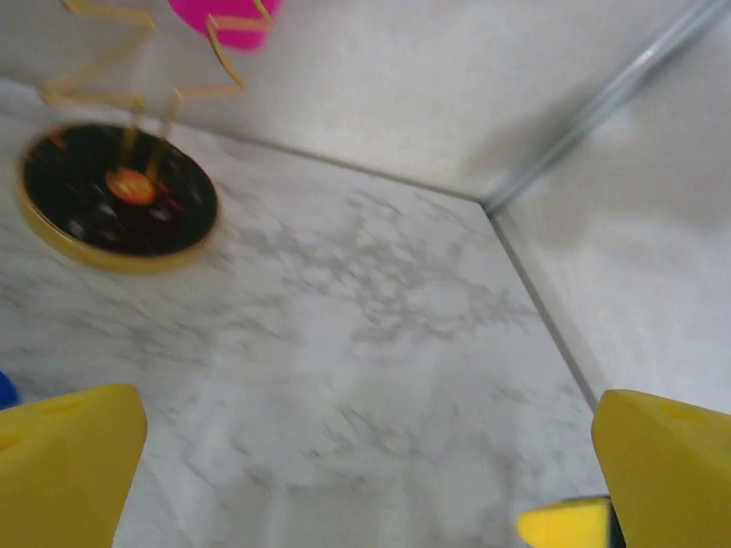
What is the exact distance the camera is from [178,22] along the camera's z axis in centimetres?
40.5

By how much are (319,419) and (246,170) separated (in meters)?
0.285

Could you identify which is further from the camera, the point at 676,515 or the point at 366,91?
the point at 366,91

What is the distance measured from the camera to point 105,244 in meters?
0.335

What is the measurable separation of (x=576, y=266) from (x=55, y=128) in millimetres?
694

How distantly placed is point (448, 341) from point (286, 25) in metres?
0.382

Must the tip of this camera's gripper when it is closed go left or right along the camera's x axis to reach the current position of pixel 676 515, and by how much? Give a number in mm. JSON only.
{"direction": "right", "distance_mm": 49}

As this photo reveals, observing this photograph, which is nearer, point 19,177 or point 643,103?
point 19,177

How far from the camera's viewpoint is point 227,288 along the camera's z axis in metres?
0.399

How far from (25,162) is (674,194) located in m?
0.734

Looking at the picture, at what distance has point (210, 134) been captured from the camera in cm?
50.3

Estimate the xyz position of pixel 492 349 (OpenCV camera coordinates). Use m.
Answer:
(0.165, 0.100, 0.573)

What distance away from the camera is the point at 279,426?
35.2 centimetres

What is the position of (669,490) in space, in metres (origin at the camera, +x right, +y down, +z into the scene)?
(0.050, 0.036, 0.072)

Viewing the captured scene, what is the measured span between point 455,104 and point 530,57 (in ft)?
0.355

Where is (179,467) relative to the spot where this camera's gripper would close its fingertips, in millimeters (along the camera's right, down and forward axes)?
(-124, 101, 201)

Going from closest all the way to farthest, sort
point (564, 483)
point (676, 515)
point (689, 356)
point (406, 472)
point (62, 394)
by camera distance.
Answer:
point (676, 515)
point (62, 394)
point (406, 472)
point (564, 483)
point (689, 356)

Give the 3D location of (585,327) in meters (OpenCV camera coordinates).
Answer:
(0.343, 0.085, 0.690)

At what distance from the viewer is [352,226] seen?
0.554 metres

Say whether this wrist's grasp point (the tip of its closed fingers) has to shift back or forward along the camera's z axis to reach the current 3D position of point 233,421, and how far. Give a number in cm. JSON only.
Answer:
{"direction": "forward", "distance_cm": 23.9}

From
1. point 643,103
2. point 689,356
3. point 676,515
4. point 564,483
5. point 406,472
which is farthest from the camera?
point 643,103

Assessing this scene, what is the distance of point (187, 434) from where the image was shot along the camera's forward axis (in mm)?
311

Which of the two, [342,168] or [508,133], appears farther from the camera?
[508,133]

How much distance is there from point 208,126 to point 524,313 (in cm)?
50.5

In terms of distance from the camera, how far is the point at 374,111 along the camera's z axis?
22.35 inches

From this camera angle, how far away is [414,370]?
471 mm

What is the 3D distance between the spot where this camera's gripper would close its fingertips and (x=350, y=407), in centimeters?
31.9
